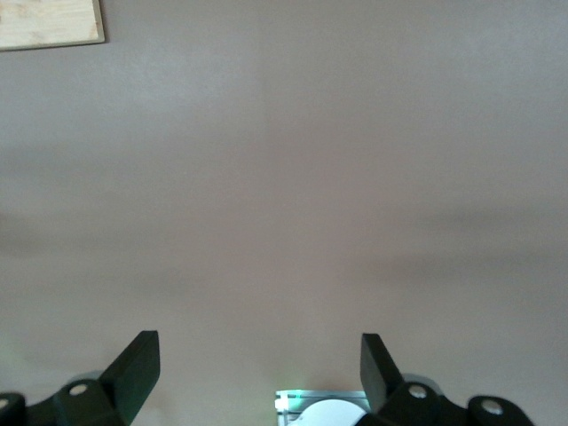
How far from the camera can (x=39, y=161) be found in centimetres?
58.1

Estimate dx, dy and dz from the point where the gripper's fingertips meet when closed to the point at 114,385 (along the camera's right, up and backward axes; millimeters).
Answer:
(-46, 3, 51)

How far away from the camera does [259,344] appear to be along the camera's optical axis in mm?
635

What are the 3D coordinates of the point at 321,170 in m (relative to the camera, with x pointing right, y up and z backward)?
(0.056, 0.069, -0.543)

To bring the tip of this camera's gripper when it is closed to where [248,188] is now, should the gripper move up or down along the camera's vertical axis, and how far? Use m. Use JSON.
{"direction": "up", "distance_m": 0.102}

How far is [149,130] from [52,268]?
329 mm

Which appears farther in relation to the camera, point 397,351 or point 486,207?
point 397,351

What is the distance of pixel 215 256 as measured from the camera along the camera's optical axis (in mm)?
598

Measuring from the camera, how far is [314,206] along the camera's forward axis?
55.9 centimetres

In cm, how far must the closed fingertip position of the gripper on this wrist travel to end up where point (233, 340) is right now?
51.2

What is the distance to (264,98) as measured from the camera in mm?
522

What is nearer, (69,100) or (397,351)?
(69,100)

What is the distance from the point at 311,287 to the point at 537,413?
473 millimetres

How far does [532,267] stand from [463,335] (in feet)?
0.526

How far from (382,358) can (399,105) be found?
45.9 cm

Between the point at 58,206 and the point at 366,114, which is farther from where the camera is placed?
the point at 58,206

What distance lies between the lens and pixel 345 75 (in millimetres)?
504

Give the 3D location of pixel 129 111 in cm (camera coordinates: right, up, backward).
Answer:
(-25.1, 16.5, -54.6)

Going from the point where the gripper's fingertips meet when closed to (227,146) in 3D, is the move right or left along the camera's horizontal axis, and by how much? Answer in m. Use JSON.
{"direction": "left", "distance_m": 0.082}

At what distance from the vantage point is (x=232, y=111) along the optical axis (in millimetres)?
531

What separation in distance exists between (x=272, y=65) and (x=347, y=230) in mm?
281

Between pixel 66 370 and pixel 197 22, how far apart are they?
704 mm

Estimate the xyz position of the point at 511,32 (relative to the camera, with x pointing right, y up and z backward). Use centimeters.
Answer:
(31.2, 25.2, -47.0)

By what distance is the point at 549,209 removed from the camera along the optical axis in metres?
0.526

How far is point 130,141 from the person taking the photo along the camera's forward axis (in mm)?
558
